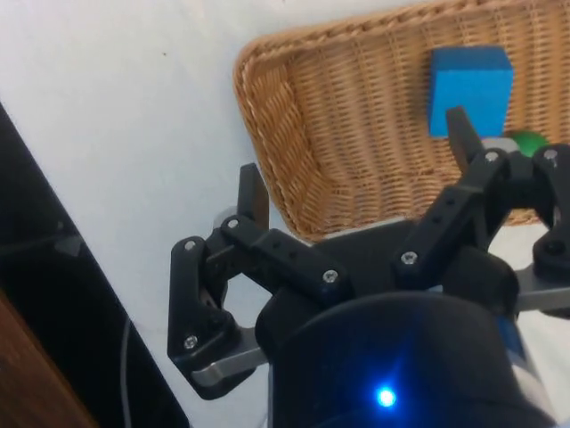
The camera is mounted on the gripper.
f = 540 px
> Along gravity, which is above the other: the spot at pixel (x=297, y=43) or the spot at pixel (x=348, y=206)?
spot at pixel (x=297, y=43)
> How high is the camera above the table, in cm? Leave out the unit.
43.1
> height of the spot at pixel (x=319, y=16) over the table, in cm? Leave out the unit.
0.0
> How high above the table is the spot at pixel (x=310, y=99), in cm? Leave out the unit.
1.5
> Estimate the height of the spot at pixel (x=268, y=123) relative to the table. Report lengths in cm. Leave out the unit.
5.3
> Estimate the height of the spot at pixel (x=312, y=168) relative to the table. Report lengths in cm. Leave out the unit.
1.7
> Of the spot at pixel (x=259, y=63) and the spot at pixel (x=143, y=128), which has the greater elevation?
spot at pixel (x=259, y=63)
